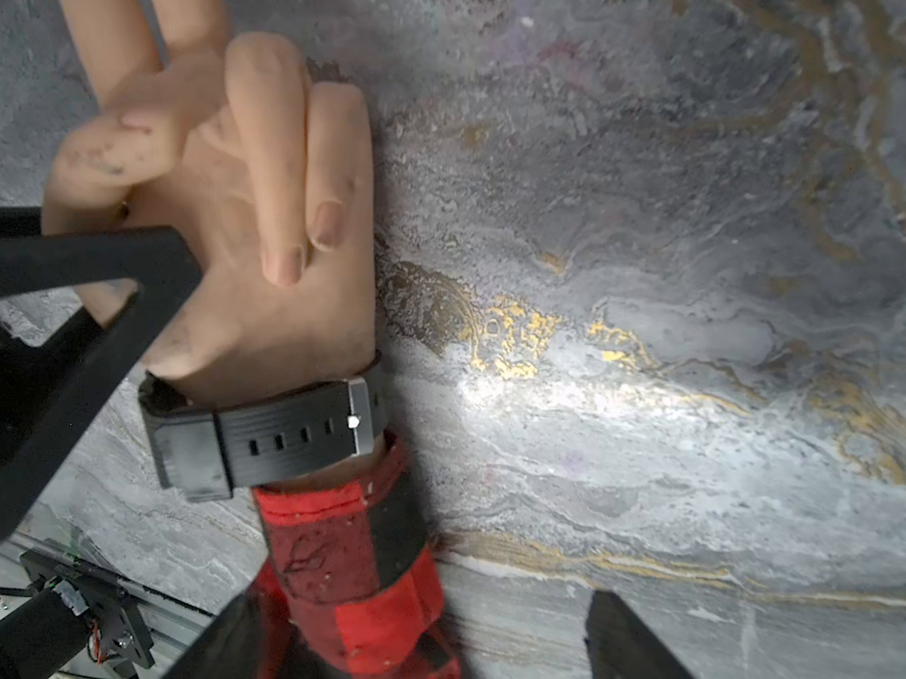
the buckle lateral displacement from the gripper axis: left 2.3 cm
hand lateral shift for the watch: left 4.8 cm
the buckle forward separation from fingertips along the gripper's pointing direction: 6.7 cm
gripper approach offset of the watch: 5.8 cm
